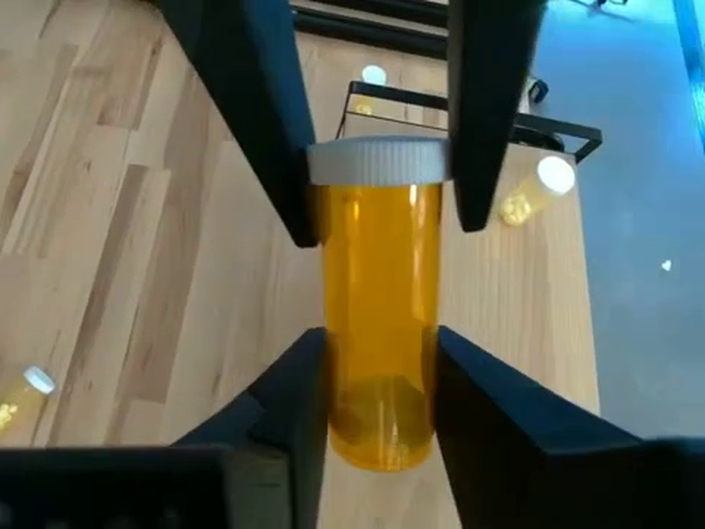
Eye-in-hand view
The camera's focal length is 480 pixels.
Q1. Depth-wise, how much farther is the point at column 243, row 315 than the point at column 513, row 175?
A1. approximately 2.5 inches

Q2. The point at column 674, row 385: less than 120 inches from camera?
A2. yes

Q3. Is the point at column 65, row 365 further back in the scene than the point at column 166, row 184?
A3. no

